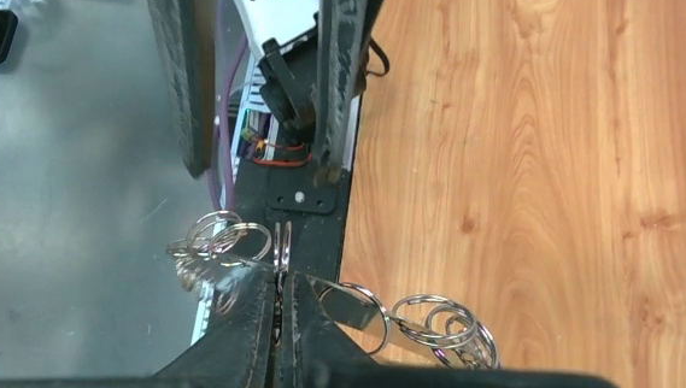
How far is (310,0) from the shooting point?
0.418 m

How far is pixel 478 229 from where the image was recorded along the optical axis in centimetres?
51.3

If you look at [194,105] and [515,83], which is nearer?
[194,105]

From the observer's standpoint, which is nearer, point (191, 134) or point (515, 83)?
point (191, 134)

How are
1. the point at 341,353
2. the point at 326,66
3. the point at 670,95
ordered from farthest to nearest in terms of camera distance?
1. the point at 670,95
2. the point at 326,66
3. the point at 341,353

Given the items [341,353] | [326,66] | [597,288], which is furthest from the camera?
[597,288]

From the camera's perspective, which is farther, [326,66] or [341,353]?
[326,66]

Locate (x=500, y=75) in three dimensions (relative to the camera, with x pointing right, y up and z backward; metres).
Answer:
(0.162, 0.123, -0.572)

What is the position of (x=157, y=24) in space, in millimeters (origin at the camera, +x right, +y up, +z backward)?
(-39, 35, -105)

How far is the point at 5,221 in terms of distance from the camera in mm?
529

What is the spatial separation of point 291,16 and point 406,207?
21.6 centimetres

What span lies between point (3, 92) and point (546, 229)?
0.628 metres

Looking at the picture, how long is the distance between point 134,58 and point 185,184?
0.182 metres

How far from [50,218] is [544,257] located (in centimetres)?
50.6

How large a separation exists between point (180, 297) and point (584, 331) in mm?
373

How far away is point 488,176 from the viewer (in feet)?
1.747

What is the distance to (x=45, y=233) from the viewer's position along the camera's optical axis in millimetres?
522

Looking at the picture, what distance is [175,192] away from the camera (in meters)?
0.535

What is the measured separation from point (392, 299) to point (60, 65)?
47.8 centimetres

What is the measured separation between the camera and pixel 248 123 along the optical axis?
22.07 inches

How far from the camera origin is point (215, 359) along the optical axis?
8.0 centimetres

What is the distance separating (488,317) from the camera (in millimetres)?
484

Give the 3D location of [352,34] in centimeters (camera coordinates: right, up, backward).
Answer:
(0.2, 3.2, -10.8)
